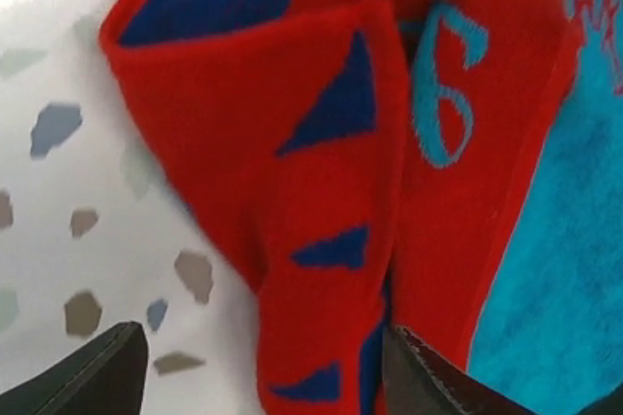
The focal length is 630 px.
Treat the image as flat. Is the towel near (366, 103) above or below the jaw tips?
above
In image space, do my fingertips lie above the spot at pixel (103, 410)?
yes
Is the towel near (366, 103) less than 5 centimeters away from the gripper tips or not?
no
